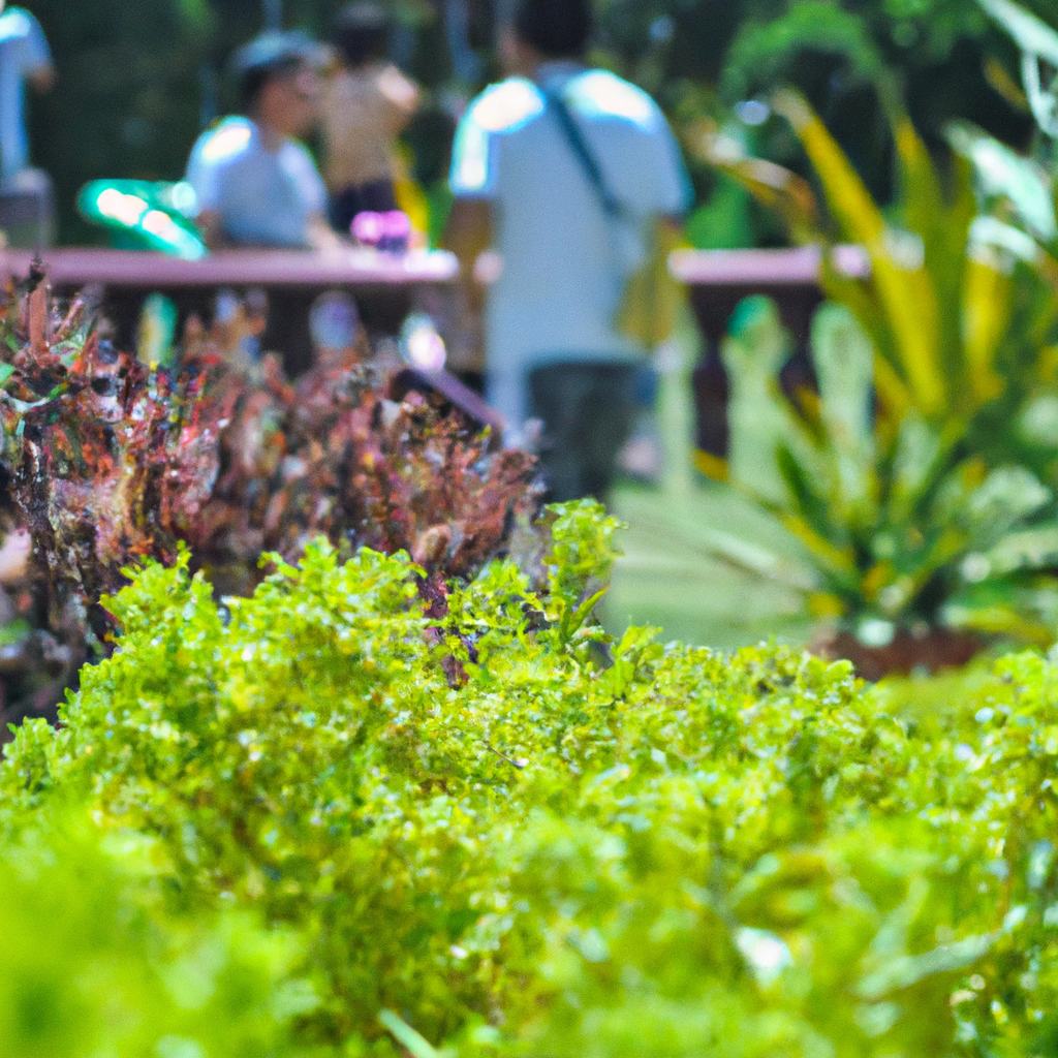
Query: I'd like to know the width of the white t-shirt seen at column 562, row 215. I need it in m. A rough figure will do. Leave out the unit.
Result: 0.51
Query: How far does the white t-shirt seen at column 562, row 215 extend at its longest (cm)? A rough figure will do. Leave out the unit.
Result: 81
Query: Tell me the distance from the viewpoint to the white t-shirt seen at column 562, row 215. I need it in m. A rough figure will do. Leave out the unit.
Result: 4.65
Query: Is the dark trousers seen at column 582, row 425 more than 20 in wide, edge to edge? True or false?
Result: False.
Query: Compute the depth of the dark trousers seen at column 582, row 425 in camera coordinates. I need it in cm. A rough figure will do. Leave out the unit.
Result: 475
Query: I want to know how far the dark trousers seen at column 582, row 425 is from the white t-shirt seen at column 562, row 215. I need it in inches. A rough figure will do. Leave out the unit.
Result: 19
